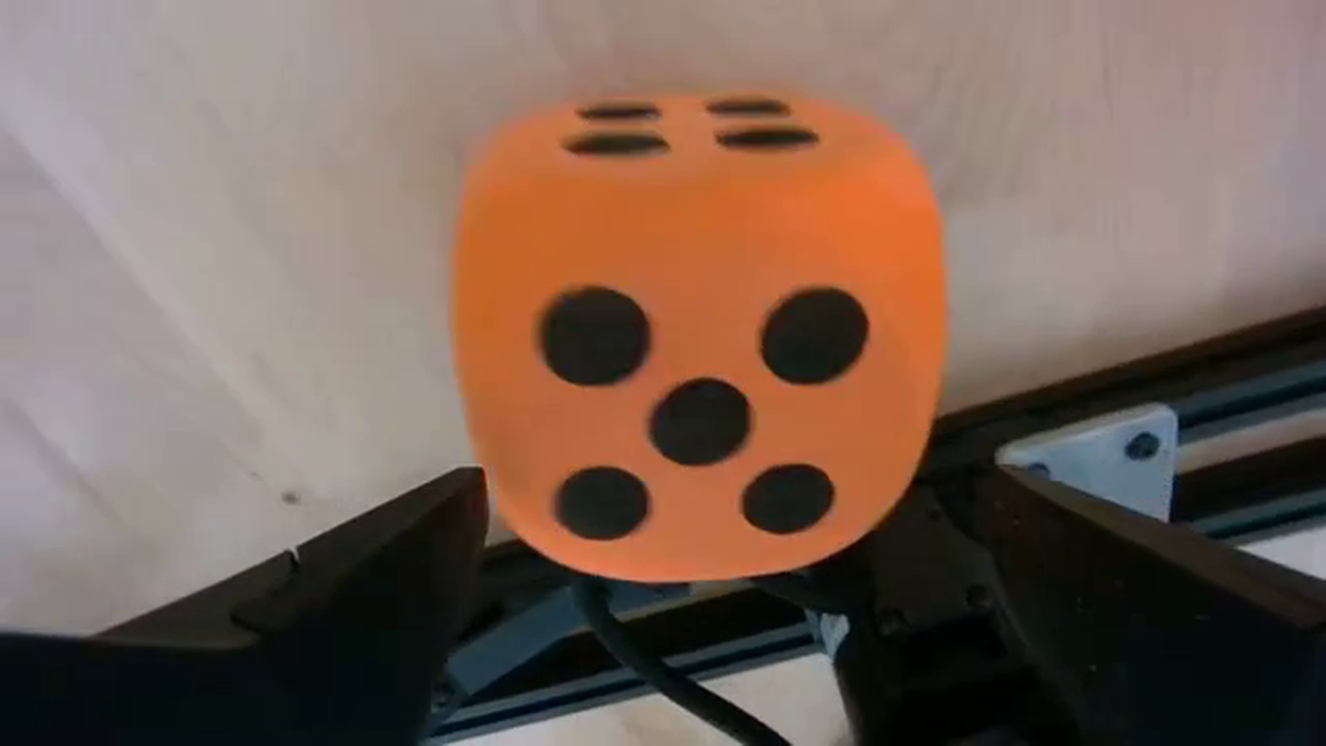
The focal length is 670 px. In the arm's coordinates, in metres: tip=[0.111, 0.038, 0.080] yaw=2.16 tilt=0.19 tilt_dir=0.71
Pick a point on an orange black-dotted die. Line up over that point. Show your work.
Orange black-dotted die: at (701, 415)
Going straight down, the gripper lands at: (728, 477)
Error right in the picture ≈ -0.005 m
Error up in the picture ≈ 0.013 m
Picture right, in the arm's axes = (cos(yaw), sin(yaw)) = (cos(2.16), sin(2.16)) = (-0.556, 0.831)
Picture up, in the arm's axes = (-sin(yaw), cos(yaw)) = (-0.831, -0.556)
Move = error right * picture right + error up * picture up = -0.005 * (-0.556, 0.831) + 0.013 * (-0.831, -0.556) = (-0.008, -0.011) m
Target = tip + move = (0.111, 0.038) + (-0.008, -0.011) = (0.103, 0.027) m
Length of the move = sqrt((-0.008)^2 + (-0.011)^2) = 0.014 m
Lined up to begin with (within 0.02 m)? 0.014 < 0.02, so yes
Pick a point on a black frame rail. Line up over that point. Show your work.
Black frame rail: at (1227, 388)
Going straight down, the gripper lands at: (728, 477)
Error right in the picture ≈ 0.152 m
Error up in the picture ≈ -0.030 m, after correcting for the viewing angle (in raw pixels, the point is above the landing spot)
Picture right, in the arm's axes = (cos(yaw), sin(yaw)) = (cos(2.16), sin(2.16)) = (-0.556, 0.831)
Picture up, in the arm's axes = (-sin(yaw), cos(yaw)) = (-0.831, -0.556)
Move = error right * picture right + error up * picture up = 0.152 * (-0.556, 0.831) + (-0.030) * (-0.831, -0.556) = (-0.060, 0.143) m
Target = tip + move = (0.111, 0.038) + (-0.060, 0.143) = (0.051, 0.181) m
Length of the move = sqrt((-0.060)^2 + 0.143^2) = 0.155 m
Lined up to begin with (within 0.02 m)? 0.155 >= 0.02, so no
